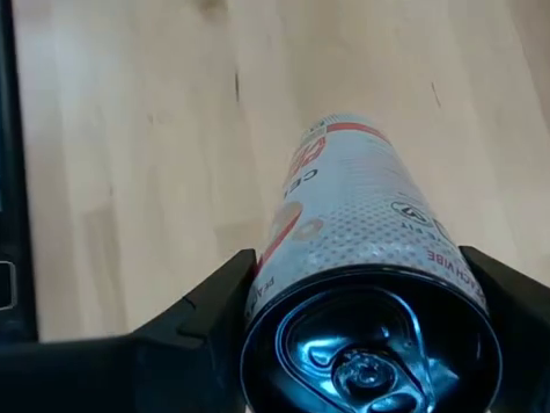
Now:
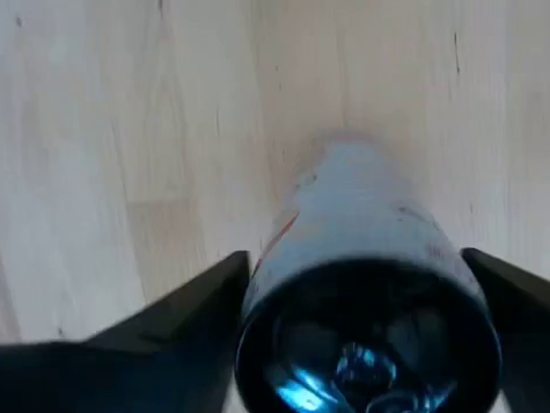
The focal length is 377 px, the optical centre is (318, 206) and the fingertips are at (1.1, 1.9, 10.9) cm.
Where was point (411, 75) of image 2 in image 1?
[407, 113]
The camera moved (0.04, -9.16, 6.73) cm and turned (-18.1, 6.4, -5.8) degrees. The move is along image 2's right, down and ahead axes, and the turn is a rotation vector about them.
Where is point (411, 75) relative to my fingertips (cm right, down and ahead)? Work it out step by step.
In image 1: (407, 113)
Lens distortion: small
Corrected for the turn = (407, 113) rotated by (18.1, -6.4, 5.8) degrees = (389, -16)
Shift in y = -16 - 75 = -91 px
Pixels from centre = -16 - 206 = -222 px
Depth = (focal length * move down - pixels from centre * move ahead) / shift = (377 * (-9.16) - (-222) * 6.73) / (-91) = (-3453.32 - (-1494.06)) / (-91) = -1959.26 / (-91) = 21.5 cm
Right of the camera = (x - centre x) * depth / focal length = (411 - 318) * 21.5 / 377 = 5.3 cm
Down from the camera = (y - centre y) * depth / focal length = (75 - 206) * 21.5 / 377 = -7.5 cm
Offset = (right, down, depth) - fingertips = (5.3, -7.5, 21.5) - (1.1, 1.9, 10.9) = (4.2, -9.4, 10.6) cm
Between the fingers? no
